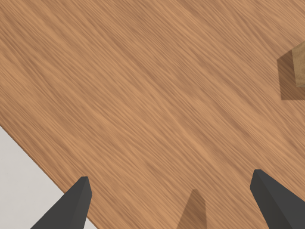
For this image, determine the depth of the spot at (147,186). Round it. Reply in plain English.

It's roughly 19 cm from the lens.

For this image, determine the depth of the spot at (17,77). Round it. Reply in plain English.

It's roughly 19 cm from the lens.

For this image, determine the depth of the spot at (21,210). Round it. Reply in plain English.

It's roughly 103 cm from the lens.

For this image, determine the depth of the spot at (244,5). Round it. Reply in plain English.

It's roughly 22 cm from the lens.

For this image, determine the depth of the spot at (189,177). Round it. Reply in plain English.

It's roughly 19 cm from the lens.

